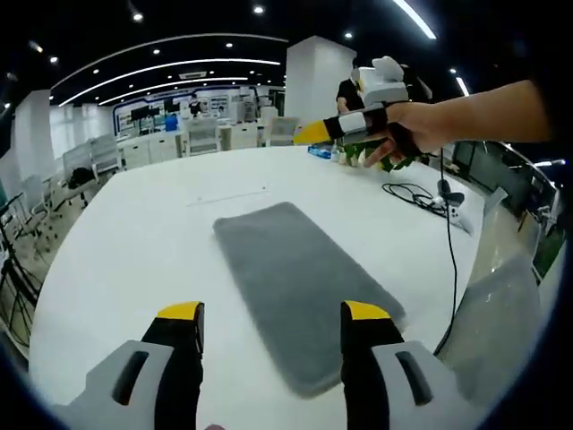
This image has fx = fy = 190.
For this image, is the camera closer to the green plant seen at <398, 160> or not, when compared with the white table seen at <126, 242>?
yes

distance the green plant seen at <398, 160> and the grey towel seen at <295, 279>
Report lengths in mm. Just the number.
255

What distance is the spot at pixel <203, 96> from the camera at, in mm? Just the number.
4941

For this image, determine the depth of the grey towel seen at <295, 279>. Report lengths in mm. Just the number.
299

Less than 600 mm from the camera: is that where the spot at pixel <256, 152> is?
no

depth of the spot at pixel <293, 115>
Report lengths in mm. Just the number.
3666

